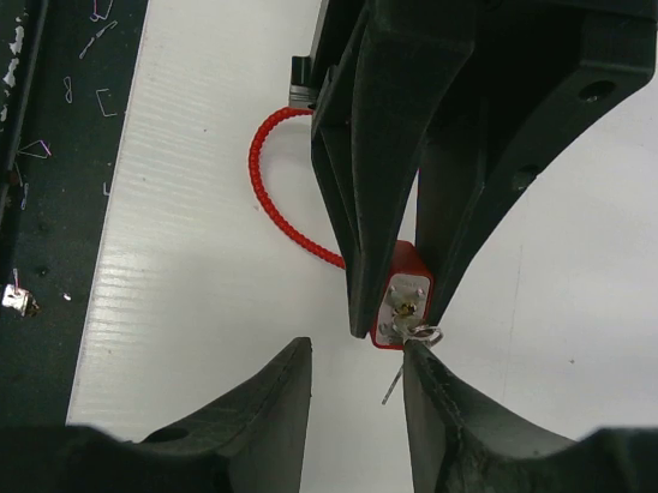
**Question:** Where does the red lock @ (408,287) sit, left or right, with respect to the gripper?
**Answer:** right

**Question:** How far ahead of the fingertips, along the gripper's axis, is the red lock @ (408,287) in cm? Digits only.
**Answer:** 2.8

